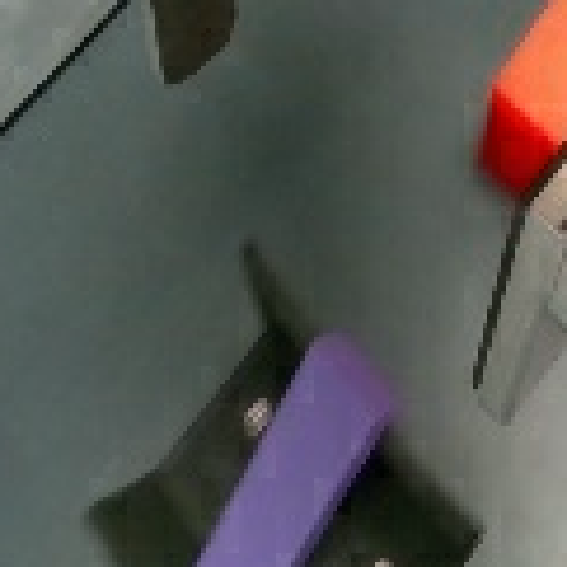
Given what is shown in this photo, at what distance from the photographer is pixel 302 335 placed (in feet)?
0.943

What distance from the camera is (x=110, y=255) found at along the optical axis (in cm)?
37.6

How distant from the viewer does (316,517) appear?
0.266m

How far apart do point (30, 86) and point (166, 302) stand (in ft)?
0.405

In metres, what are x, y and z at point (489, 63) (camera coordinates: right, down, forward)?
(0.106, -0.085, 0.378)

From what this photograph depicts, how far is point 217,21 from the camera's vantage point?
161 mm

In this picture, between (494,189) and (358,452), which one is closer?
(358,452)

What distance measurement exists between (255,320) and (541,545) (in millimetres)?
151

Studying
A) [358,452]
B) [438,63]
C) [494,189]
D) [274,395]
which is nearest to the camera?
[358,452]

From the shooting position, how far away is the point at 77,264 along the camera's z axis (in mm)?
378

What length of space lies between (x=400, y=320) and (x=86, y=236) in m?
0.164

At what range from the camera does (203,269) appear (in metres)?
0.367

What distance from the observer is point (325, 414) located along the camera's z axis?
10.24 inches

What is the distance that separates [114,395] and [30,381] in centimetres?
4.5

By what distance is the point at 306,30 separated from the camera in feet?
1.309

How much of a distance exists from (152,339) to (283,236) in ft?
0.246

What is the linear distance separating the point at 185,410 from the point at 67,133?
0.138 meters

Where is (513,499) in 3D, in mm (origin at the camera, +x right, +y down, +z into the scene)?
(101, 71, 316)

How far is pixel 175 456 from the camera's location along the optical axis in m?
0.334

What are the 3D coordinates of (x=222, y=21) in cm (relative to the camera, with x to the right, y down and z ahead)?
(-1.3, -4.3, 16.2)

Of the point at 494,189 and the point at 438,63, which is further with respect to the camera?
the point at 438,63

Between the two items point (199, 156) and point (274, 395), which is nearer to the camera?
point (274, 395)

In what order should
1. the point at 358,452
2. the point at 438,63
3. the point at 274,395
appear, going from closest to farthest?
1. the point at 358,452
2. the point at 274,395
3. the point at 438,63
